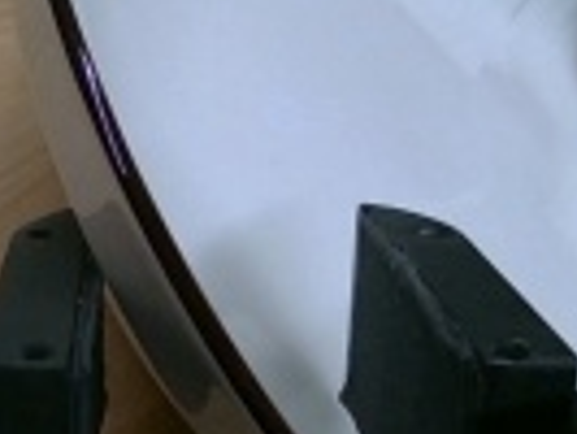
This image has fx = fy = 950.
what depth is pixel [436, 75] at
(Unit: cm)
20.3cm.

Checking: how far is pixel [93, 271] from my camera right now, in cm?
9.3cm.

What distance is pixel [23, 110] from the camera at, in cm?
17.7cm.

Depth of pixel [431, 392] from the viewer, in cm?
8.4cm.

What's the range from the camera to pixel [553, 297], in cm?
19.2cm.

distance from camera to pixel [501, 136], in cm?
20.6cm.

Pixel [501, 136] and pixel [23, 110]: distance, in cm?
9.9cm.

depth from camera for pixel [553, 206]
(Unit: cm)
20.5cm.

